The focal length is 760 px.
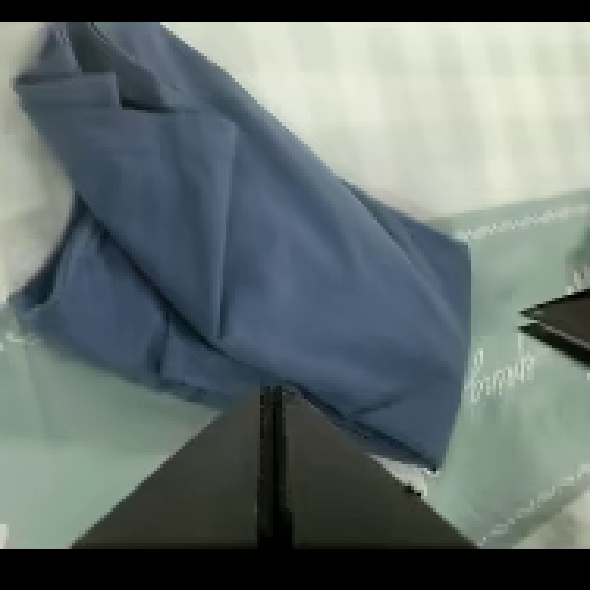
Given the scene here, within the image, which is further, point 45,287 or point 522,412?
point 522,412

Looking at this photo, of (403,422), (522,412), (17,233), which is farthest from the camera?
(522,412)

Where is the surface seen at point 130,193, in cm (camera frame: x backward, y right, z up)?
(-39.1, -8.6, 5.3)

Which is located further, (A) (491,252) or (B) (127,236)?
(A) (491,252)

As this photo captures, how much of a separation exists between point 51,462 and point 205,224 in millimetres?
146

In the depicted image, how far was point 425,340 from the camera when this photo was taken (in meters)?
0.515

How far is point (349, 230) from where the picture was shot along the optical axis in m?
0.479

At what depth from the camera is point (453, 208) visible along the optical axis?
58.6 centimetres

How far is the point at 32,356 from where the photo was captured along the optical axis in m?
0.358

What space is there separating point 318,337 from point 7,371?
0.594 ft

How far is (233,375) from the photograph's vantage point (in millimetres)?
429

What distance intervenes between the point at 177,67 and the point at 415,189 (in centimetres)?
21.1

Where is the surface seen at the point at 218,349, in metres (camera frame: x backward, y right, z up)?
(-0.423, -0.043, -0.031)

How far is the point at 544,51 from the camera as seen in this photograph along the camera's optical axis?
2.353 ft

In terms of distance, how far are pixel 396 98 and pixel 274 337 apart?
23.4 cm

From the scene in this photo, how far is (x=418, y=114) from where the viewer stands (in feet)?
1.900

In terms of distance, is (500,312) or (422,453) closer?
(422,453)

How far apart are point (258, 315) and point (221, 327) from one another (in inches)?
1.05

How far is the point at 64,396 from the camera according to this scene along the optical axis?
0.365m

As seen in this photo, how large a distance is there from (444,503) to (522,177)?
0.297 metres

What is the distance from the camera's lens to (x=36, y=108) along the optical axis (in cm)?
37.4

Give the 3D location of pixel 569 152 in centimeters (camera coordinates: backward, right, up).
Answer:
(-71.5, 25.9, 13.5)

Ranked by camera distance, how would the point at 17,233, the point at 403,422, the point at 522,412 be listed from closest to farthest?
the point at 17,233, the point at 403,422, the point at 522,412
